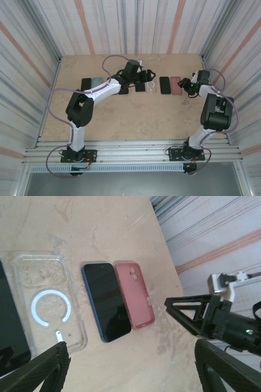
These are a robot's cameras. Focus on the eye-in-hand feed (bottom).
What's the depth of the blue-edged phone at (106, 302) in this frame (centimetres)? Approximately 29.9 cm
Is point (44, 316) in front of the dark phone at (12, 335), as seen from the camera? No
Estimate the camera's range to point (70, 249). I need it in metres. Approximately 0.288 m
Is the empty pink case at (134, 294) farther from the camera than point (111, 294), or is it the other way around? The empty pink case at (134, 294)
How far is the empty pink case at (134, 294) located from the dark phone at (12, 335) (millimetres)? Approximately 239 mm
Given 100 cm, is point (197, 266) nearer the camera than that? Yes
